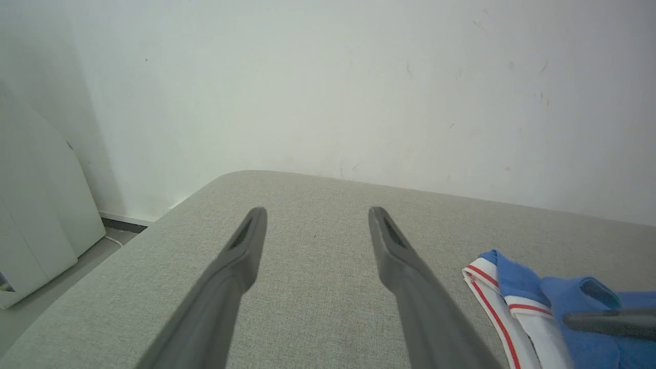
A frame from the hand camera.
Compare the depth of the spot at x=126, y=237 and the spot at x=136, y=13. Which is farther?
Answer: the spot at x=126, y=237
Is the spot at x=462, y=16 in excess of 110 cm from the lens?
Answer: no
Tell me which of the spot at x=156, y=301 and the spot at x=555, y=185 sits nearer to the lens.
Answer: the spot at x=156, y=301
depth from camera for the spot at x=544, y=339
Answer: about 20 cm
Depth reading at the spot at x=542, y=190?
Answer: about 59 cm
